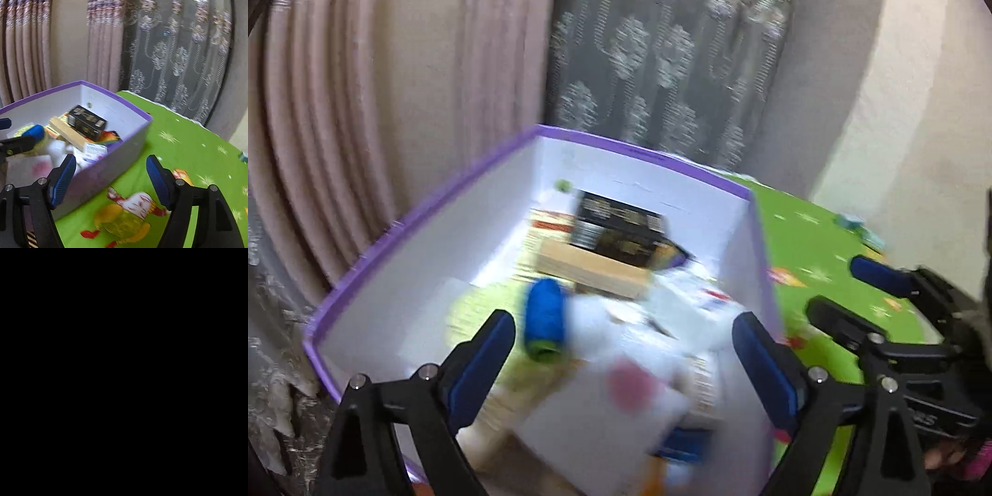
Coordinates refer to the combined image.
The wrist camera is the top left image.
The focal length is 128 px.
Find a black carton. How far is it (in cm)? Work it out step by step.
Location: (87, 122)
Edge pixels: (68, 113), (101, 132)
Size in pixels = √((101 - 68)² + (132 - 113)²) = 38 px
Actual size ≈ 8.2 cm
Distance from the camera = focal length · actual size / size in pixels = 128 · 8.2 / 38 = 27.6 cm
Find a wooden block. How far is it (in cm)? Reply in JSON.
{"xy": [67, 132], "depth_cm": 24.8}
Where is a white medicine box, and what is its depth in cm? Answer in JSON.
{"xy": [95, 151], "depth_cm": 22.5}
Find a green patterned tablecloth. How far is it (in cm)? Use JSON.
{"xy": [194, 166], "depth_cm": 25.6}
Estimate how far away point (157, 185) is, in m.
0.081
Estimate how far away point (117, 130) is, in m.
0.315
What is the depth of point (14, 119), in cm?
23.9
